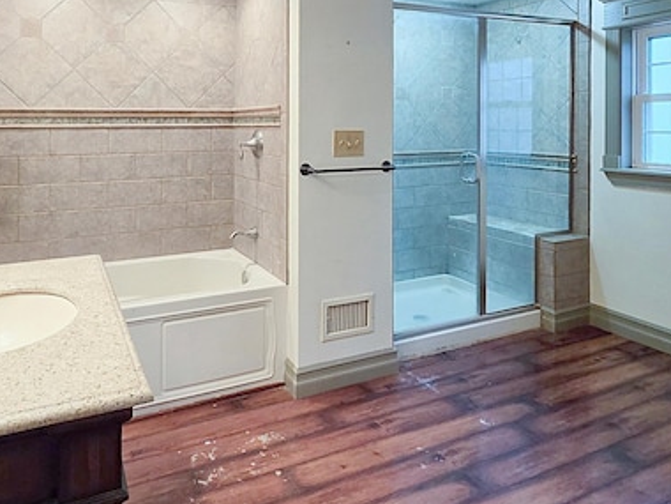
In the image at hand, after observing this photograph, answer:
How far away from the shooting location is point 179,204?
11.4 feet

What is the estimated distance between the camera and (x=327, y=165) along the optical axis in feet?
9.36

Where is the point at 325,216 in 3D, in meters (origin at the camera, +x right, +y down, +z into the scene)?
(-0.06, -0.19, 2.90)

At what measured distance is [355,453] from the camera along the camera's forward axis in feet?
7.89

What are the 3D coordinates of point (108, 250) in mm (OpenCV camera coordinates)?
(-1407, -13, 3279)

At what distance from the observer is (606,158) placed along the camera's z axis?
147 inches

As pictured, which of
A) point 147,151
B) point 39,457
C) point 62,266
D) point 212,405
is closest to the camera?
point 39,457

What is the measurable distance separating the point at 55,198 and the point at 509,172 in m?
3.18

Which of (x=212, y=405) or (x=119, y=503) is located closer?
(x=119, y=503)

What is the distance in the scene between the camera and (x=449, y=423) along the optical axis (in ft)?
8.78

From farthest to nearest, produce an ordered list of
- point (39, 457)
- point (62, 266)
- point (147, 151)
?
point (147, 151) → point (62, 266) → point (39, 457)

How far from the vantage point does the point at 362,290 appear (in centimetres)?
307

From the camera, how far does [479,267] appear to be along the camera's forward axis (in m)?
3.84

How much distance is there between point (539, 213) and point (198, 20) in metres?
2.73

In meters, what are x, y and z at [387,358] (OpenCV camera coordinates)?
(0.28, 0.59, 3.19)

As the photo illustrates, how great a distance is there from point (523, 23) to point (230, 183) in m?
2.35

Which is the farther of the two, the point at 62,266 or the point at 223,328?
the point at 223,328

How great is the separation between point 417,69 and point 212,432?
296 centimetres

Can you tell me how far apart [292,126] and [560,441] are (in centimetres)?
189

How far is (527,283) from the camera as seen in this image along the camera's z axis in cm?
403

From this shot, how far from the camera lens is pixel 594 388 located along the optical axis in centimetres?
310

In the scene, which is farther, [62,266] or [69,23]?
[69,23]

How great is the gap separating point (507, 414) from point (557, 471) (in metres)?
0.46
